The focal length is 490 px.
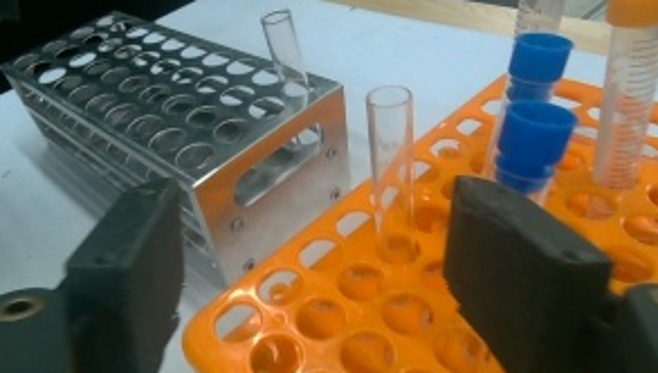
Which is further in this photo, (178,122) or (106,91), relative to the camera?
(106,91)

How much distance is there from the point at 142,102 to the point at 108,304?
22.0cm

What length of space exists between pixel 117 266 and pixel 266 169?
0.185 m

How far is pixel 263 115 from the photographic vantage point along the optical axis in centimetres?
24.6

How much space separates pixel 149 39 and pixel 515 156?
287 mm

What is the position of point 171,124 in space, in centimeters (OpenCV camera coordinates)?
(-8.1, -3.2, 24.6)

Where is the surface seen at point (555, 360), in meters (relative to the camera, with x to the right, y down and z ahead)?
(0.036, 0.028, 0.080)

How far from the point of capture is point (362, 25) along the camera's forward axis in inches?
19.29

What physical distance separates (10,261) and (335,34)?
34.3 cm

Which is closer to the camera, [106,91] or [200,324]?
[200,324]

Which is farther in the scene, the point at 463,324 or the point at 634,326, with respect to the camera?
the point at 463,324

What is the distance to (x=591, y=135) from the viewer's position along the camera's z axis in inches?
9.74

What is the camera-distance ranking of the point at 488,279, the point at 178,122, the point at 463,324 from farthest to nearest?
the point at 178,122 > the point at 463,324 > the point at 488,279

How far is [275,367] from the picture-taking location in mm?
170

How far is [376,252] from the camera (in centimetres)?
20.2

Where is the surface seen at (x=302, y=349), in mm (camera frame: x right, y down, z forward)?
(-10, 58, 169)

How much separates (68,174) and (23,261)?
8.7 cm

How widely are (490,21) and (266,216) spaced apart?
1.209 feet

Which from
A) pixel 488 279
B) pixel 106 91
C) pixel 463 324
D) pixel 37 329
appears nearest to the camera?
pixel 37 329

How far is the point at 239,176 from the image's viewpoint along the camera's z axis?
22.6 centimetres

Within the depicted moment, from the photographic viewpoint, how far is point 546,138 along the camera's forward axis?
0.120 metres

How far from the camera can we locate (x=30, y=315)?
63 millimetres

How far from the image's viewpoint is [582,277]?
2.99 inches
